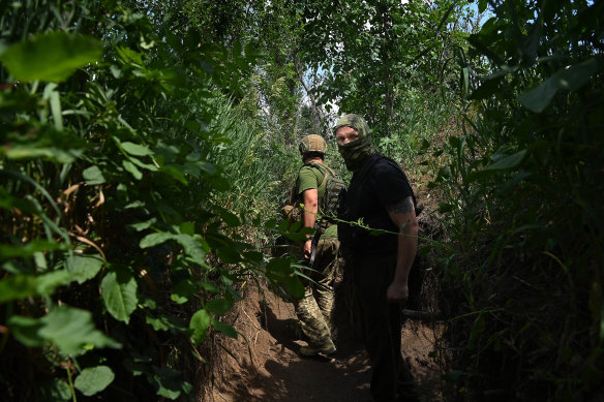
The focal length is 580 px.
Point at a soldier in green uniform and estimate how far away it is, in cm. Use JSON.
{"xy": [324, 248], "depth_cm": 460.8}
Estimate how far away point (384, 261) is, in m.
3.319
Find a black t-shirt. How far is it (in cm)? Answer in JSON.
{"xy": [374, 206], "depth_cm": 332.5}
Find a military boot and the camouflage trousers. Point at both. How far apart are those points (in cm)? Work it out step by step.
Military boot: at (318, 349), depth ≈ 451.9 cm
Camouflage trousers: at (320, 296), depth ≈ 484.6 cm
Difference across the image ≈ 36.6 cm
Depth difference = 484.6 - 451.9 = 32.7 cm
Total distance = √(difference across the image² + depth difference²) = √(36.6² + 32.7²) = 49.1 cm
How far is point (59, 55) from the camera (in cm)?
157.1
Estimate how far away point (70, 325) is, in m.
1.609
